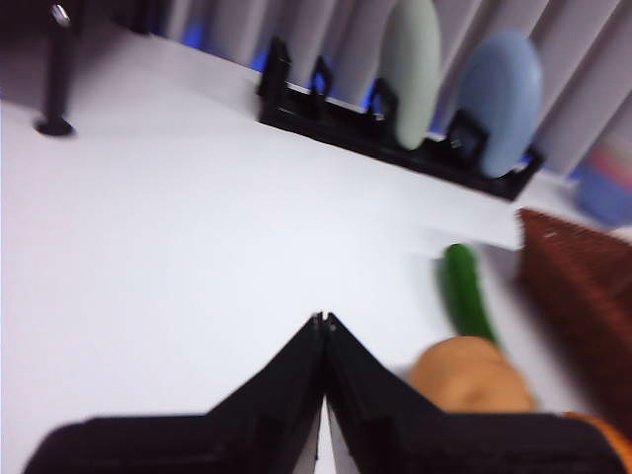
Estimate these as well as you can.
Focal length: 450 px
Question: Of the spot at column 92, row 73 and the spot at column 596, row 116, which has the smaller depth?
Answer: spot at column 92, row 73

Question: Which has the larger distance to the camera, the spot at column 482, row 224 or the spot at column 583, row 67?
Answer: spot at column 583, row 67

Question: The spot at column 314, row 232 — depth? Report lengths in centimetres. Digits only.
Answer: 39.1

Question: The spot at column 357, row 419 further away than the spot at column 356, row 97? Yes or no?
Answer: no

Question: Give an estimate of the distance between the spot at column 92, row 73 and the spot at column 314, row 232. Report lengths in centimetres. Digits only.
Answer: 29.9

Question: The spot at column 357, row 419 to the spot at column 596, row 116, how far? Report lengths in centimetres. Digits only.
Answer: 95.1

